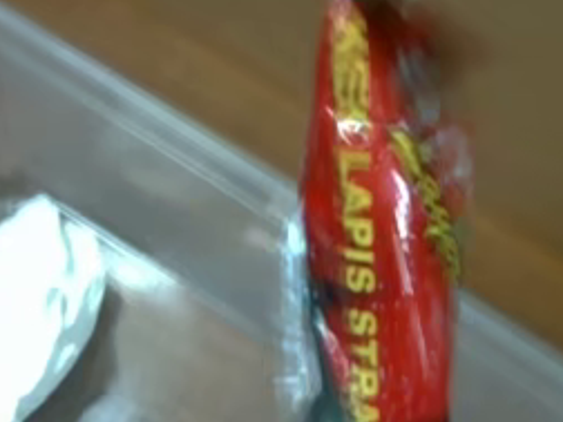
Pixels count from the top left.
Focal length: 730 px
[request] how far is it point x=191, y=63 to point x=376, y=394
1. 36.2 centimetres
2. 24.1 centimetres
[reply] 1
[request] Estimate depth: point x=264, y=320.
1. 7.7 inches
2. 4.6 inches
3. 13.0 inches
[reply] 3
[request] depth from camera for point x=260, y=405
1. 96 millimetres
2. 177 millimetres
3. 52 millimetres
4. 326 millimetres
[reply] 4
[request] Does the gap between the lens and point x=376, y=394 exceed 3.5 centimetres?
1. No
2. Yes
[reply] 2
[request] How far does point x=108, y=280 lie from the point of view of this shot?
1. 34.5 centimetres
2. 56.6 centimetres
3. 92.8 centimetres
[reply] 1
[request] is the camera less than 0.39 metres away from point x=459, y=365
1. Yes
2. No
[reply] 1
